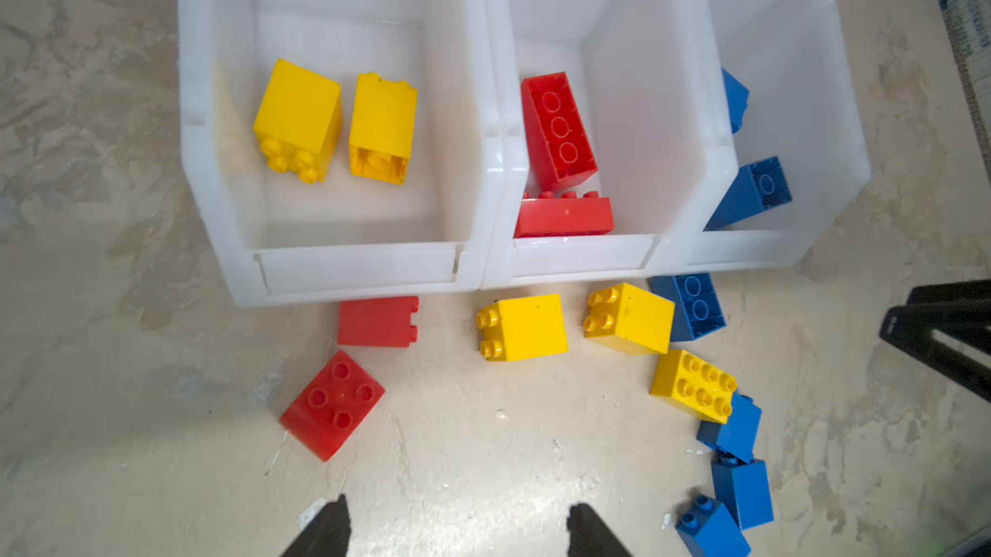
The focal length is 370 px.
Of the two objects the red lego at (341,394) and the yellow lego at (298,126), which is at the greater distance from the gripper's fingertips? the yellow lego
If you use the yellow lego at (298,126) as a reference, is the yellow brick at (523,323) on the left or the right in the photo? right
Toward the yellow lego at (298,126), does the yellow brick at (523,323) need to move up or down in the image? up
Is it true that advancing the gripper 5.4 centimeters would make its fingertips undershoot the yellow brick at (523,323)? yes
